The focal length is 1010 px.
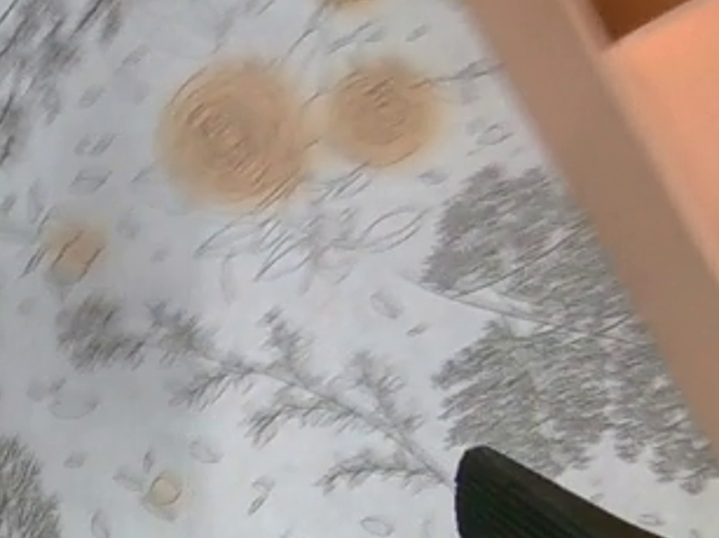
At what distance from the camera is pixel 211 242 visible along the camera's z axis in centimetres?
26.1

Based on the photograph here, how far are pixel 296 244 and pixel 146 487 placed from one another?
0.075 meters

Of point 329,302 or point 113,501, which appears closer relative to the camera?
point 113,501

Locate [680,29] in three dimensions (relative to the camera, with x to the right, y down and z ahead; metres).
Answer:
(0.080, -0.061, 0.280)

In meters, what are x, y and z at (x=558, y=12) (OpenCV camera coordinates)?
(0.046, -0.061, 0.256)

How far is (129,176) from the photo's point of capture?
25.5 centimetres

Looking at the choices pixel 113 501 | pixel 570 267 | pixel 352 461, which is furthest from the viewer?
pixel 570 267

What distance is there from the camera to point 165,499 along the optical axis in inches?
9.95

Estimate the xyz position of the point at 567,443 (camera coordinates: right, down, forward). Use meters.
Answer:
(0.056, 0.049, 0.292)

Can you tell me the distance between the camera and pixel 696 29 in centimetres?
28.2

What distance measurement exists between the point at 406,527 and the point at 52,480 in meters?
0.096

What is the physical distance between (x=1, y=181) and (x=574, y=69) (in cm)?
14.4

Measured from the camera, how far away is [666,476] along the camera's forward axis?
302mm

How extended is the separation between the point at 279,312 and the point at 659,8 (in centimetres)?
11.9

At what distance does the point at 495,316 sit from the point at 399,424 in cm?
4.0

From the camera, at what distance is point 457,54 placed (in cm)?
28.8

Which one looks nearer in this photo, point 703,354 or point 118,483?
point 118,483

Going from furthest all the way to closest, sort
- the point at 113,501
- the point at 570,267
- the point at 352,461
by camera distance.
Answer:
the point at 570,267 > the point at 352,461 > the point at 113,501

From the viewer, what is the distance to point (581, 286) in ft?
0.972

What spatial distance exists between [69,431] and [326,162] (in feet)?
0.322

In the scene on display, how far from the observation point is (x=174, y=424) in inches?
10.04

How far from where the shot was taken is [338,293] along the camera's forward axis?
0.893 ft

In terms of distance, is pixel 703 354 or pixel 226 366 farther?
pixel 703 354
